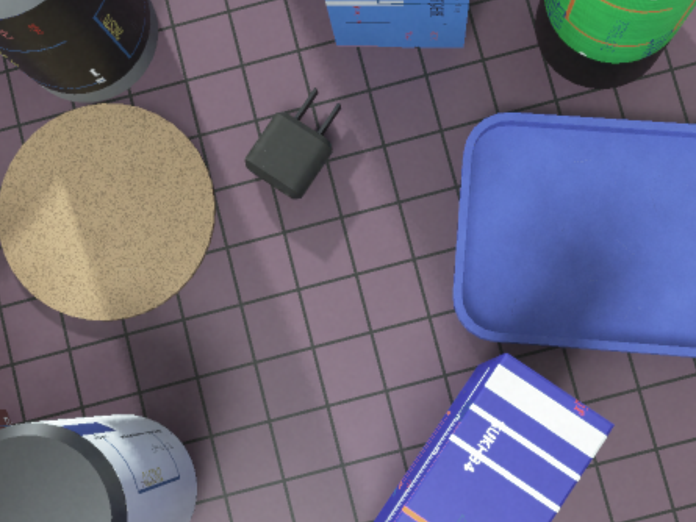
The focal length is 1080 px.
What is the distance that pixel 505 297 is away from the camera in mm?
479

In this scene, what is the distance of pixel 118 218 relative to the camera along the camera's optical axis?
0.49 meters

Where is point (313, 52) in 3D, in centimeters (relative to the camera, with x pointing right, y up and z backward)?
(-1.6, 9.7, -50.2)

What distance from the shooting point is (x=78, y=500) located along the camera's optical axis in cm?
36.3

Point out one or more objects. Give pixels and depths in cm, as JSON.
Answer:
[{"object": "box", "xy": [469, 508], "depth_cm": 30.7}, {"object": "plug", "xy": [291, 152], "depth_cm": 48.1}, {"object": "tray", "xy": [634, 236], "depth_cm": 47.8}, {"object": "can", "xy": [61, 511], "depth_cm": 36.3}]

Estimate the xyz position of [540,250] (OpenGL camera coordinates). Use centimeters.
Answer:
(8.6, 0.4, -48.1)

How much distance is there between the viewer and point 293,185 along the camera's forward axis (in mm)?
479

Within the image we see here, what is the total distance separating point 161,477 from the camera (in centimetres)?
42.1

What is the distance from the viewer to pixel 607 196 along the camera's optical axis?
48.1 centimetres

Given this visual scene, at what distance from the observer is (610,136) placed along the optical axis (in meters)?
0.48

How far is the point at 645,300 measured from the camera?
475 millimetres
